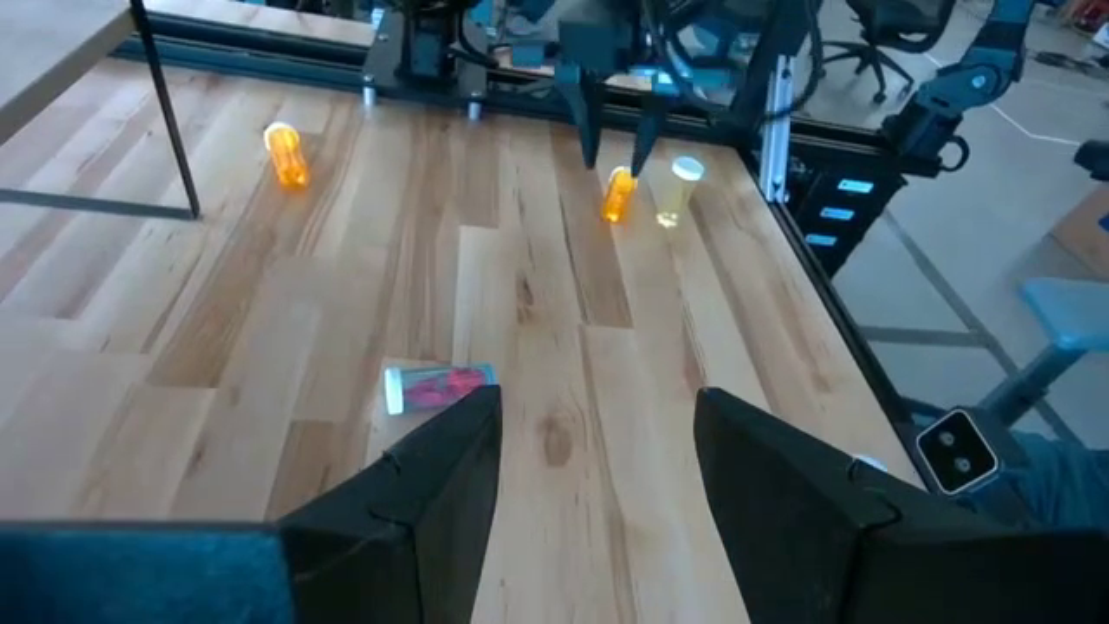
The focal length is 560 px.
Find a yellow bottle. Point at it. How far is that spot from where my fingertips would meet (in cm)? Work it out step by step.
Where the fingertips would meet: at (610, 414), depth ≈ 11.0 cm
Yellow bottle: at (283, 139), depth ≈ 46.2 cm
Ahead = object depth − fingertip depth = 46.2 − 11.0 = 35.2 cm
Right of the fingertips ≈ -23.8 cm
Down from the fingertips ≈ -16.6 cm
Distance = √(ahead² + right² + down²) = √(35.2² + (-23.8)² + (-16.6)²) = 45.6 cm
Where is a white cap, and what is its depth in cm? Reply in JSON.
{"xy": [687, 167], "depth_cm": 49.5}
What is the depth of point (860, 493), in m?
0.07
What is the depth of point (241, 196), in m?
0.44
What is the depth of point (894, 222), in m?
2.41
